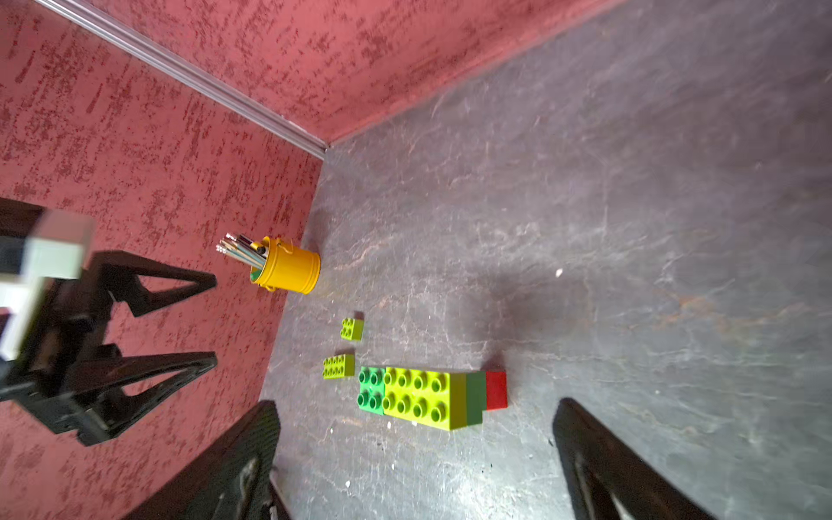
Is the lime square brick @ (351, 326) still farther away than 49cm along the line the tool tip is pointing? No
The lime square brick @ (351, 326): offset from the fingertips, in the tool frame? Go 10.3cm to the left, 22.7cm down and 32.0cm forward.
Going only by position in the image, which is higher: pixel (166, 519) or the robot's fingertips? In the image, the robot's fingertips appear higher than pixel (166, 519).
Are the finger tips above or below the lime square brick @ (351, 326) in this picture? In the picture, the finger tips are below the lime square brick @ (351, 326).
